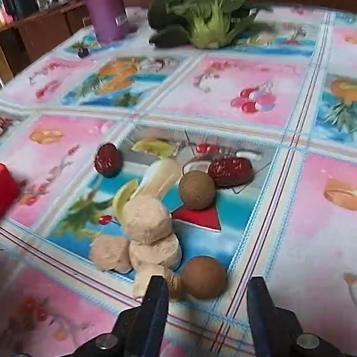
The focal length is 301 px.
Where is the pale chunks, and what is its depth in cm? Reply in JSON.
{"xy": [147, 235], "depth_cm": 14.6}
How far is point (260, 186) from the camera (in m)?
0.190
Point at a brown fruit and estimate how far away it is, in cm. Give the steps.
Location: (204, 276)
Opposite edges: (180, 277), (227, 277)
Apparent size = 227 - 180 = 47 px
Actual size ≈ 2.3 cm
Depth = focal length · actual size / apparent size = 301 · 2.3 / 47 = 14.7 cm
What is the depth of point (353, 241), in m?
0.156
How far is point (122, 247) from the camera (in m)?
0.155
